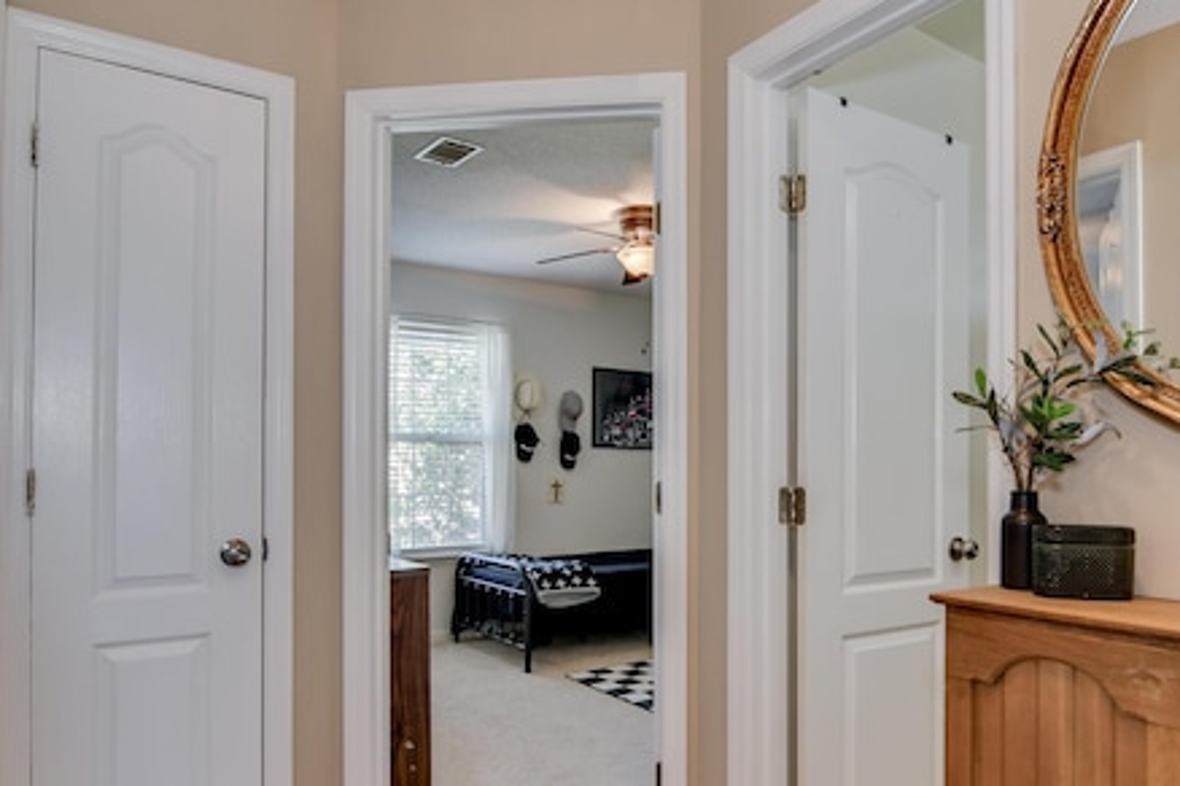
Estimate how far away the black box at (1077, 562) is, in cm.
117.8
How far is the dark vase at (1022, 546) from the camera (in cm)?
129.5
